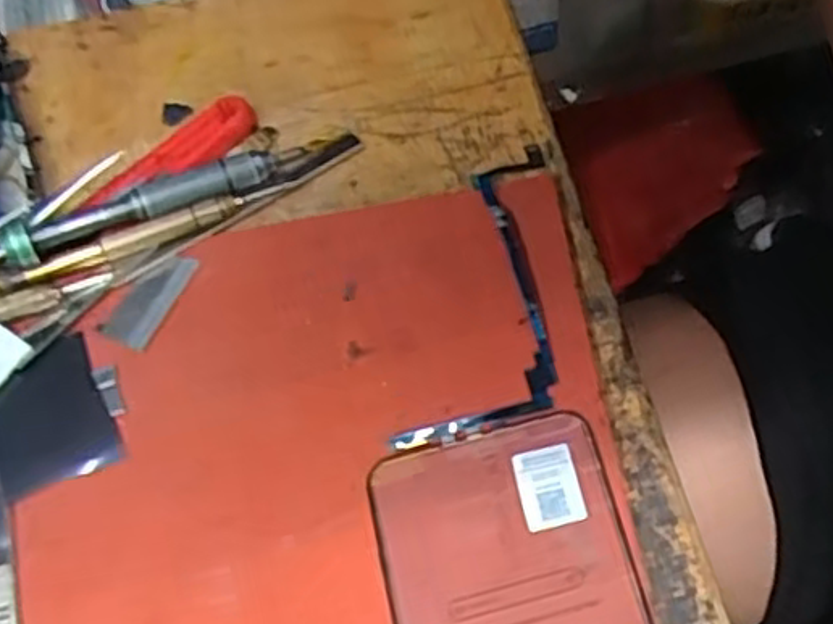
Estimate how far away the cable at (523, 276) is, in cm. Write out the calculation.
Endpoints: (512, 171), (423, 449)
Actual span: about 10.1 cm
Span in pixels = sqrt((512 - 423)^2 + (449 - 171)^2) = 292 px
Focal length: about 980 px
Distance = focal length * actual span / span in pixels = 980 * 10.1 / 292 = 33.9 cm
